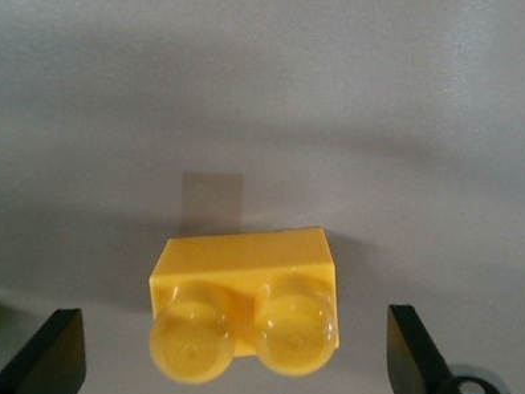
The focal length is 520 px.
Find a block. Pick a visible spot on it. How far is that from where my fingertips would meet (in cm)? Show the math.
Where the fingertips would meet: at (238, 316), depth ≈ 16.4 cm
Block: at (232, 295), depth ≈ 18.6 cm
Forward = object depth − fingertip depth = 18.6 − 16.4 = 2.2 cm
Right of the fingertips ≈ -0.3 cm
Down from the fingertips ≈ 0.0 cm
Straight-line distance = √(forward² + right² + down²) = √(2.2² + (-0.3)² + 0.0²) = 2.2 cm
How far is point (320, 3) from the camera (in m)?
0.205
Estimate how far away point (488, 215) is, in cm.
21.9
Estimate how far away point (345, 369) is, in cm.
22.5
